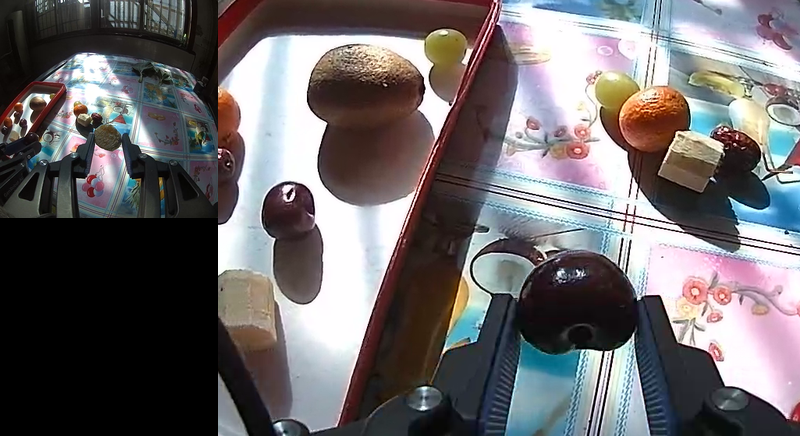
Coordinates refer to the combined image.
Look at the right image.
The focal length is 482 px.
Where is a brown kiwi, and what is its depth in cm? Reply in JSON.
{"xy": [366, 86], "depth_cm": 21.7}
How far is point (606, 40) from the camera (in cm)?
31.1
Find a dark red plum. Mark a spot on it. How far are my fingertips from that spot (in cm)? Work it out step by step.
Where the fingertips would meet: pixel (576, 309), depth ≈ 13.1 cm
Dark red plum: pixel (577, 300), depth ≈ 11.5 cm
Forward = object depth − fingertip depth = 11.5 − 13.1 = -1.6 cm
Right of the fingertips ≈ 0.0 cm
Down from the fingertips ≈ -0.6 cm
Straight-line distance = √(forward² + right² + down²) = √((-1.6)² + 0.0² + (-0.6)²) = 1.7 cm
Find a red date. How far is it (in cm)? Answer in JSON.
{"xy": [737, 149], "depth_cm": 24.0}
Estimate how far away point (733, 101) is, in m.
0.288
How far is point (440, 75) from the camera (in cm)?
27.3
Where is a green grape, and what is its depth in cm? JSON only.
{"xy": [447, 45], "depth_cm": 26.4}
